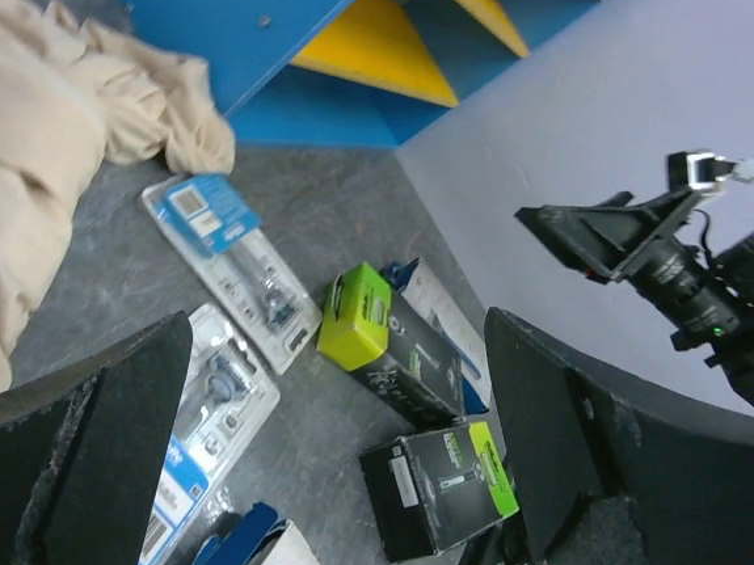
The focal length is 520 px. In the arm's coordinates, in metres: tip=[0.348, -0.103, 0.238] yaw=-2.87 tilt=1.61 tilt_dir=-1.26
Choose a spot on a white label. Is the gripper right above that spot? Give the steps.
White label: pixel (400, 467)
Spot straight below the gripper: (28, 504)
Error right in the image ≈ 0.273 m
Error up in the image ≈ 0.082 m
Image right, in the arm's axes = (cos(yaw), sin(yaw)) = (cos(-2.87), sin(-2.87)) = (-0.963, -0.268)
Image up, in the arm's axes = (-sin(yaw), cos(yaw)) = (0.268, -0.963)
Move = error right * image right + error up * image up = 0.273 * (-0.963, -0.268) + 0.082 * (0.268, -0.963) = (-0.241, -0.152) m
New position = tip + move = (0.348, -0.103) + (-0.241, -0.152) = (0.107, -0.255) m
Distance to move = sqrt((-0.241)^2 + (-0.152)^2) = 0.285 m
Lined up (within 0.02 m)? 0.285 >= 0.02, so no
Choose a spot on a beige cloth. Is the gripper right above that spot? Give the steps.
Beige cloth: pixel (29, 96)
Spot straight below the gripper: (28, 504)
Error right in the image ≈ -0.107 m
Error up in the image ≈ 0.208 m
Image right, in the arm's axes = (cos(yaw), sin(yaw)) = (cos(-2.87), sin(-2.87)) = (-0.963, -0.268)
Image up, in the arm's axes = (-sin(yaw), cos(yaw)) = (0.268, -0.963)
Move = error right * image right + error up * image up = -0.107 * (-0.963, -0.268) + 0.208 * (0.268, -0.963) = (0.159, -0.172) m
New position = tip + move = (0.348, -0.103) + (0.159, -0.172) = (0.507, -0.275) m
Distance to move = sqrt(0.159^2 + (-0.172)^2) = 0.234 m
Lined up (within 0.02 m)? 0.234 >= 0.02, so no
